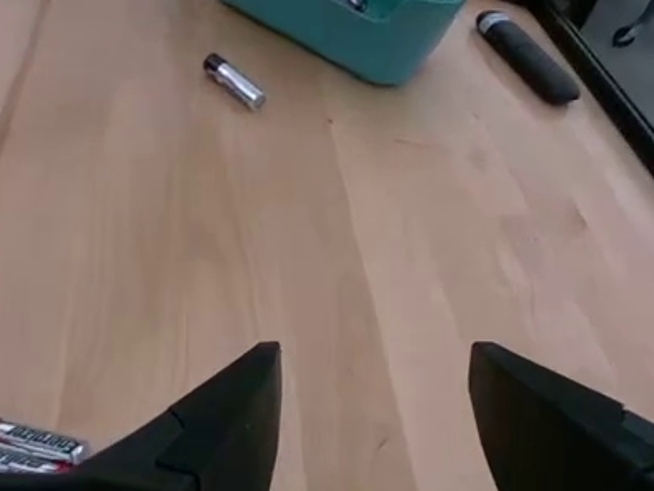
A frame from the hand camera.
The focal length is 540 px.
**Question:** Need to know the nearer one: point x=366, y=318 or point x=72, y=69.
**Answer:** point x=366, y=318

**Question:** Check whether point x=115, y=119 lies at a greater depth than point x=649, y=100. Reply YES or NO.
**Answer:** NO.

**Question:** Point x=72, y=69 from point x=366, y=318, distance (meters)? Digits only.
**Answer:** 0.23

**Question:** What distance separates point x=60, y=125 from point x=588, y=270 (meters)? Digits only.
**Answer:** 0.33

**Question:** What depth does the camera see point x=588, y=270 at (meters)? Digits only.
**Answer:** 0.36

